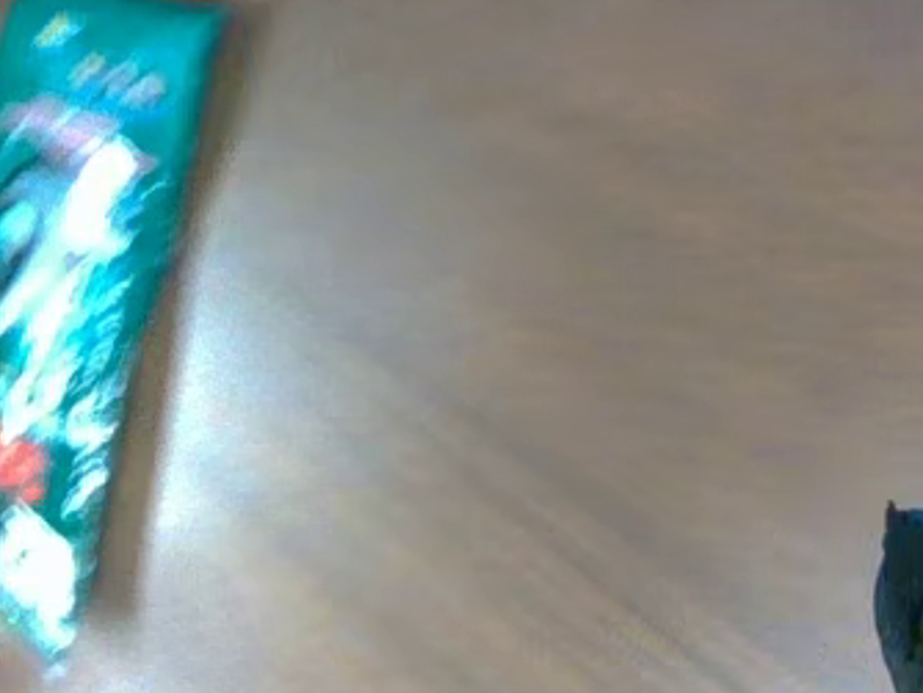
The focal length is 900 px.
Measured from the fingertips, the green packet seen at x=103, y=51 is 342 mm away.
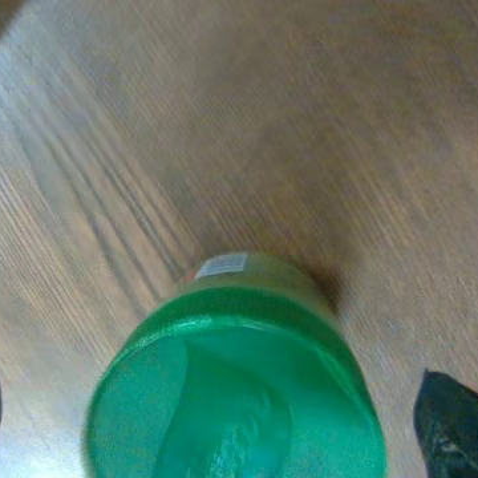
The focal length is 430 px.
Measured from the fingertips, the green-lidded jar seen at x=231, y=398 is 14 mm away.
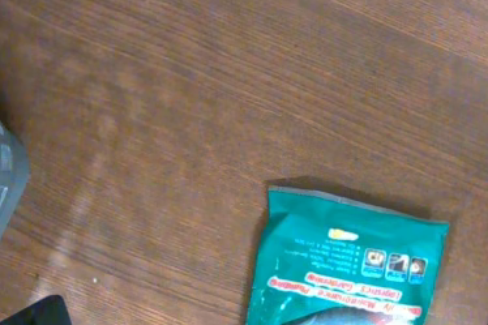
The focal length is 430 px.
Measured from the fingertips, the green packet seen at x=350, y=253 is 226 mm away.
